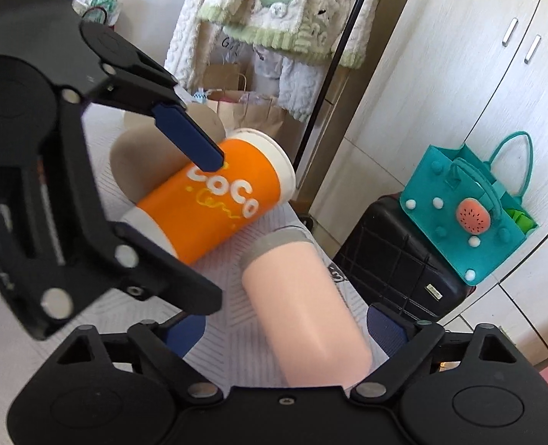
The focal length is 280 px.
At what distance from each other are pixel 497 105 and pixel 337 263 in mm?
643

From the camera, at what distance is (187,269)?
9.7 cm

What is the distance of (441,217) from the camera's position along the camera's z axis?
56.5cm

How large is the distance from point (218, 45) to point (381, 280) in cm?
127.0

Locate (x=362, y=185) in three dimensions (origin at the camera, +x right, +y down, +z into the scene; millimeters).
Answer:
(296, -129, 927)

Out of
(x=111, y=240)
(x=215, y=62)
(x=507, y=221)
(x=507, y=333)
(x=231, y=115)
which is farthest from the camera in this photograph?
(x=215, y=62)

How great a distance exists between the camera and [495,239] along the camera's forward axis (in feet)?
1.519

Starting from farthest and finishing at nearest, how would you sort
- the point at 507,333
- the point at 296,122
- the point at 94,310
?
the point at 296,122 → the point at 507,333 → the point at 94,310

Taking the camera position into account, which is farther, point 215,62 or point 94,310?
point 215,62

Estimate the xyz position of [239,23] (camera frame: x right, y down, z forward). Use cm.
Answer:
(-9.5, -53.2, 62.6)

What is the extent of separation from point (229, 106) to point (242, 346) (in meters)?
0.967

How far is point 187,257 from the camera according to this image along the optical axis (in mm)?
194

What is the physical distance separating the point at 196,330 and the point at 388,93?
2.811 ft

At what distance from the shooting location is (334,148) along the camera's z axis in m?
1.176

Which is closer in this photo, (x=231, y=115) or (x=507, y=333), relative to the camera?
(x=507, y=333)

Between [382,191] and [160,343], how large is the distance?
2.941 feet

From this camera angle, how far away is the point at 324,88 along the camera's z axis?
26.50 inches

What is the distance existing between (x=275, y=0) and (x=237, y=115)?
0.502 meters

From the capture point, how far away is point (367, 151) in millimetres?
874

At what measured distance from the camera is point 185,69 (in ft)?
2.880

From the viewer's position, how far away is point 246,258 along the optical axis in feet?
0.662

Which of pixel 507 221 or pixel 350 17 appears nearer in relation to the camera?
pixel 507 221

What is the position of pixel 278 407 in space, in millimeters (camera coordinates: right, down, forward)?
(1, 38, 50)
